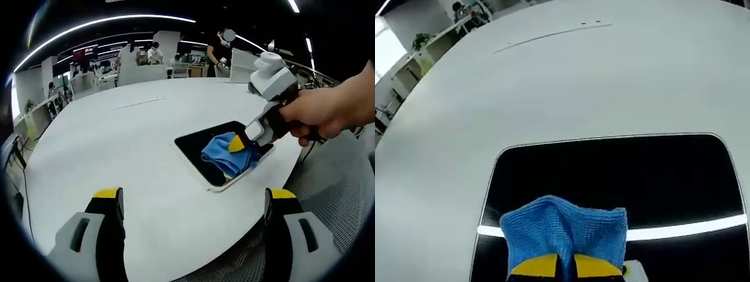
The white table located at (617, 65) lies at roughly 26 centimeters from the camera.
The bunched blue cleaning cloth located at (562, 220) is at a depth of 11 centimeters.
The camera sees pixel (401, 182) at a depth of 25 centimeters.
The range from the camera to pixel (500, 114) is 26 centimeters.
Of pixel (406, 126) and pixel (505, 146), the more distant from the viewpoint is pixel (406, 126).
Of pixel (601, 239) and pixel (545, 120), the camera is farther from pixel (545, 120).
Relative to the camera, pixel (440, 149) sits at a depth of 26 centimeters.
